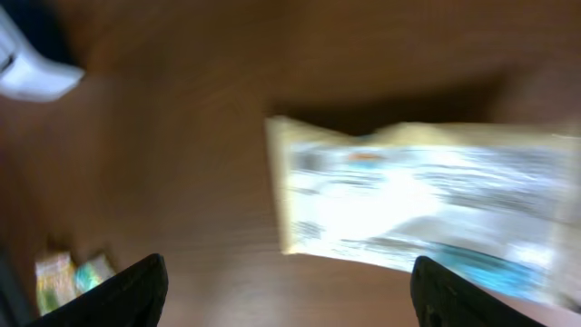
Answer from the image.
the point at (146, 58) range from camera: 346 millimetres
farther item, the point at (363, 153) vs the point at (299, 22): the point at (299, 22)
3D dist the point at (299, 22) to the point at (146, 58): 197 millimetres
camera depth of the point at (246, 137): 311 millimetres
deeper of the point at (272, 143) and the point at (210, 282): the point at (210, 282)
the point at (236, 311) depth value: 375 millimetres
3D dist the point at (363, 153) to the point at (210, 282): 285 millimetres
